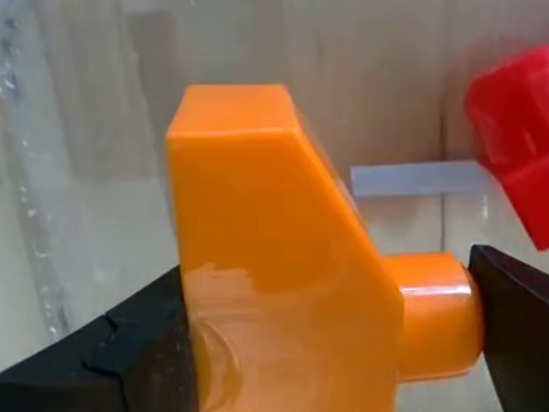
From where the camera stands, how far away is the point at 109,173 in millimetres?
153

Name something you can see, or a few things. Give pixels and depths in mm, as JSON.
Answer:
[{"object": "orange brick", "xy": [276, 271], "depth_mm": 78}]

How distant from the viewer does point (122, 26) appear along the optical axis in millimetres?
137

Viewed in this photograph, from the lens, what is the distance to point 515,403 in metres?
0.084

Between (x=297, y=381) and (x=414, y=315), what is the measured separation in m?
0.024

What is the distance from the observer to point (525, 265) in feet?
0.295

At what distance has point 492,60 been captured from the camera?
124 millimetres

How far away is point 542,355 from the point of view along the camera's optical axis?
75 mm

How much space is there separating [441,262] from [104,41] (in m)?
0.107

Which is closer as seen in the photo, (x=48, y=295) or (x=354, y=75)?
(x=354, y=75)

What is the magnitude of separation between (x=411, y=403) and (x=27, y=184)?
0.146 m

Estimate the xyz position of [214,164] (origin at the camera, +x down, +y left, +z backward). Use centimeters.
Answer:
(-0.6, 0.8, -7.1)

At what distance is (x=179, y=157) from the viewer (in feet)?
0.231

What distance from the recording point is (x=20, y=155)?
0.156 m

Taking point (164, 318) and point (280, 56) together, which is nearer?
point (164, 318)

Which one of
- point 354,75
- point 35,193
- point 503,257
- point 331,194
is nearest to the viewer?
point 331,194

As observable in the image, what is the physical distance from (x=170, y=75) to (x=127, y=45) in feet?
0.047

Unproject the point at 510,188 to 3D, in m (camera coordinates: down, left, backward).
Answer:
(-0.004, -0.052, -0.104)
